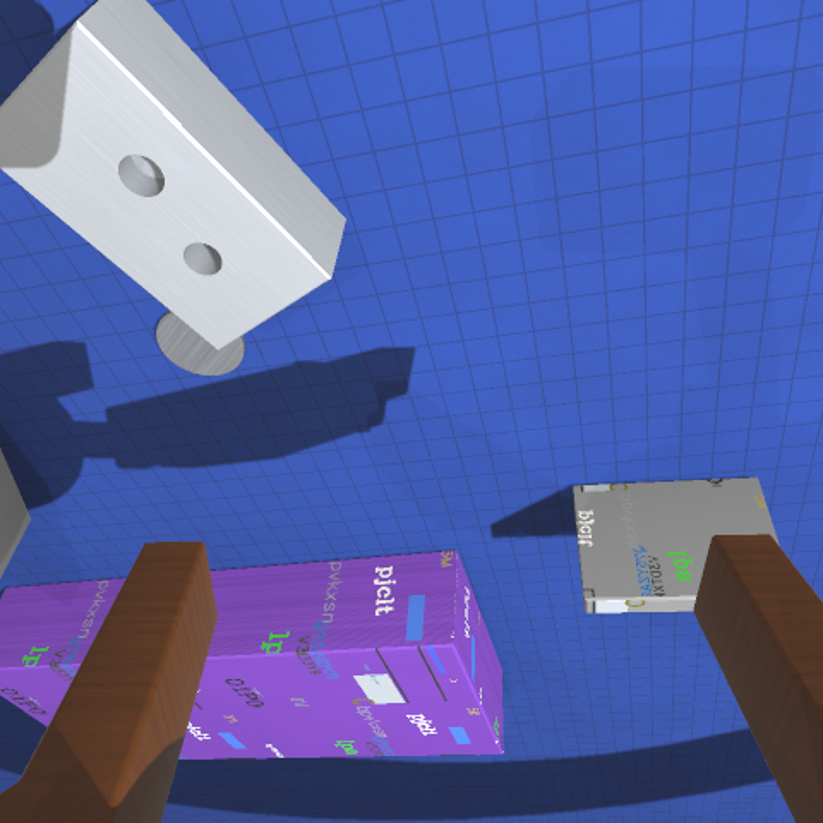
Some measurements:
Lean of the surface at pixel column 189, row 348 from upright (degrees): 90
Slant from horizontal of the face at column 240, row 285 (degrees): 0
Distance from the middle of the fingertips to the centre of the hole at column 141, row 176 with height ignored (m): 0.068
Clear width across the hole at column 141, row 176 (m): 0.009
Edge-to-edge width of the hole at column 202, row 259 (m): 0.008
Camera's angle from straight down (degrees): 46
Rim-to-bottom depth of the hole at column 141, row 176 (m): 0.007
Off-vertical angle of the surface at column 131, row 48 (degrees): 0
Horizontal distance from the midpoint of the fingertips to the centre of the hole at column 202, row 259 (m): 0.056
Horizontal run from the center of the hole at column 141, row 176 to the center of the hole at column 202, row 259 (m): 0.021
